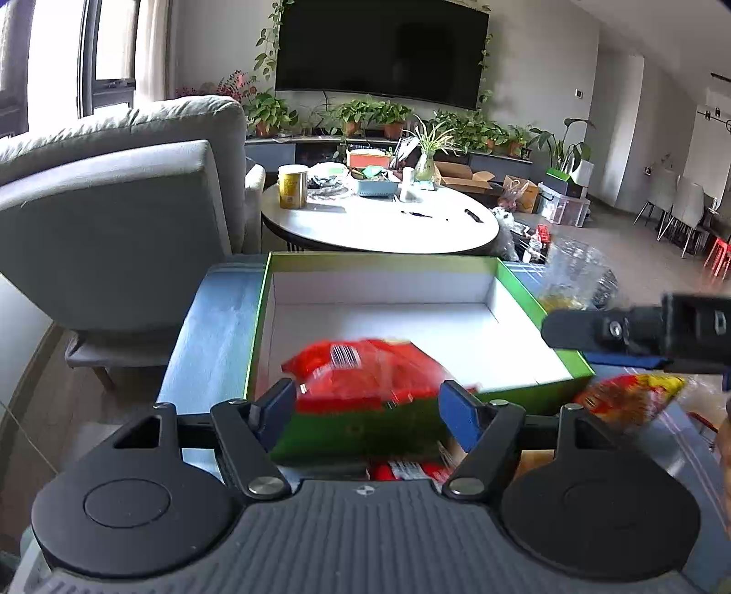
The spot at pixel x=362, y=136 is at a depth of two hundred seventeen centimetres.
Of the two, the spot at pixel x=556, y=98 and the spot at pixel x=119, y=118, the one nearest the camera is the spot at pixel x=119, y=118.
The spot at pixel x=480, y=112 and the spot at pixel x=565, y=150 sit about ninety-one centimetres from each other.
The camera is separated from the spot at pixel x=565, y=150 by two hundred forty-eight centimetres.
